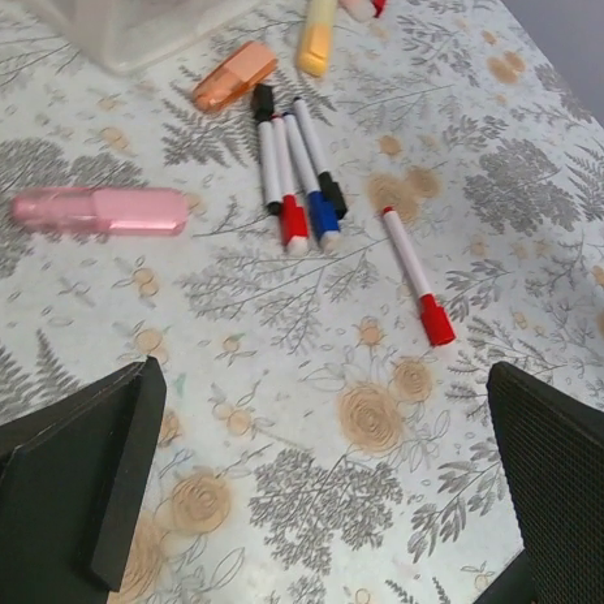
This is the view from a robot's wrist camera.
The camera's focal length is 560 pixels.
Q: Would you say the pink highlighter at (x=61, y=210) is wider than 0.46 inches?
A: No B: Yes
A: B: Yes
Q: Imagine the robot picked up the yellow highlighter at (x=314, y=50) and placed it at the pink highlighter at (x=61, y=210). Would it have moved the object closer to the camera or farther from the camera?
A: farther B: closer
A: B: closer
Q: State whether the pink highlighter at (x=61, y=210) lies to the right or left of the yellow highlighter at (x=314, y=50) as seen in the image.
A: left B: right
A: A: left
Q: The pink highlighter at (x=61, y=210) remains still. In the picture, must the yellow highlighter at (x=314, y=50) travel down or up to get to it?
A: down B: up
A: A: down
